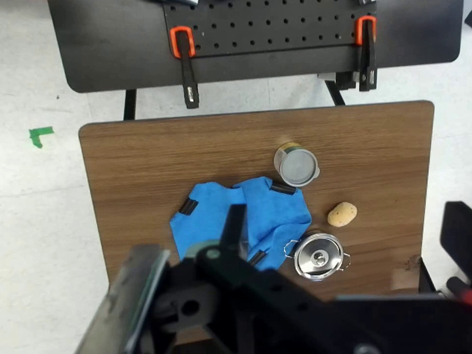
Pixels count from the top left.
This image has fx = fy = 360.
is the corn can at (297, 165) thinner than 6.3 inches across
Yes
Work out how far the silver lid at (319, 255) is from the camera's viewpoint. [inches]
~28.2 inches
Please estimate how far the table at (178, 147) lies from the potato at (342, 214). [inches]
~13.2 inches
